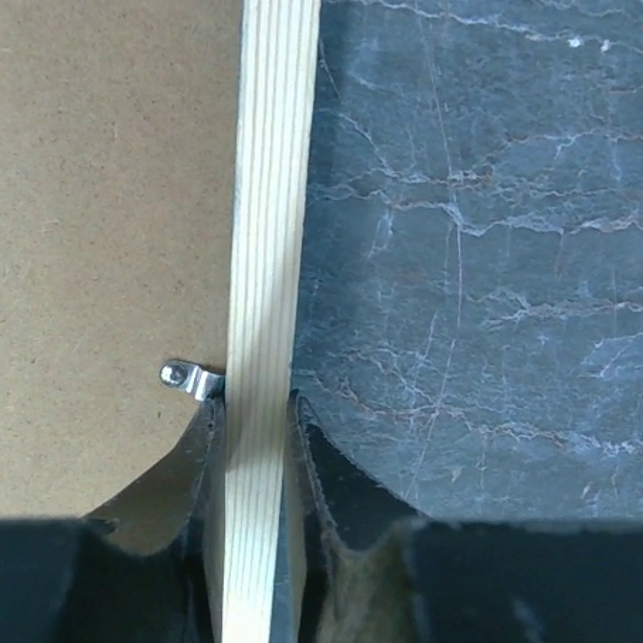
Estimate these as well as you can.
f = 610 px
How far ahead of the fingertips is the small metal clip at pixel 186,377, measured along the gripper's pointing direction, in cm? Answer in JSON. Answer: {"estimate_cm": 0.7}
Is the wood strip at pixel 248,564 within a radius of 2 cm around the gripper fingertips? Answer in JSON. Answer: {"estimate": false}
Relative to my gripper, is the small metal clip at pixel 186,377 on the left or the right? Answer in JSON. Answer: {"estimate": "left"}
